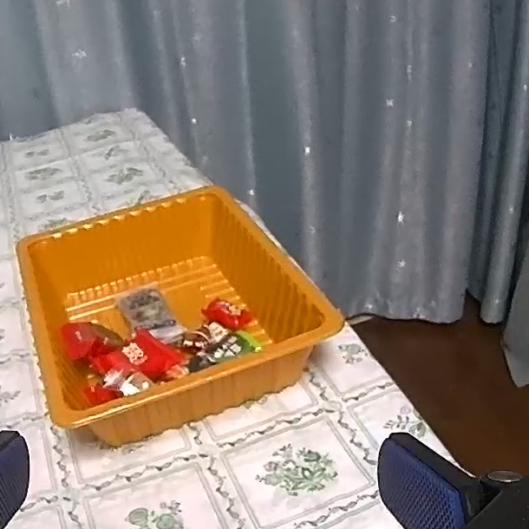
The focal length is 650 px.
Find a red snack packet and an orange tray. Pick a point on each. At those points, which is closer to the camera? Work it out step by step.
Red snack packet: pixel (222, 310), depth ≈ 56.4 cm
Orange tray: pixel (198, 247), depth ≈ 66.9 cm
Compare the depths: 56.4 < 66.9
Closer to the camera: red snack packet
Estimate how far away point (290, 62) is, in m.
1.136
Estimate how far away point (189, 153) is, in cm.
126.3
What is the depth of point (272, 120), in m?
1.230
